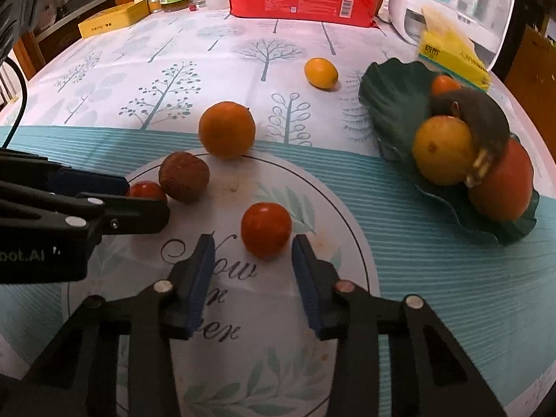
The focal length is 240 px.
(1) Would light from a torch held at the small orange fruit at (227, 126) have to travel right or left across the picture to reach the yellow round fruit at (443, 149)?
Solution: right
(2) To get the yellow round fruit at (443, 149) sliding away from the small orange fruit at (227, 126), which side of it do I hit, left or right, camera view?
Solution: left
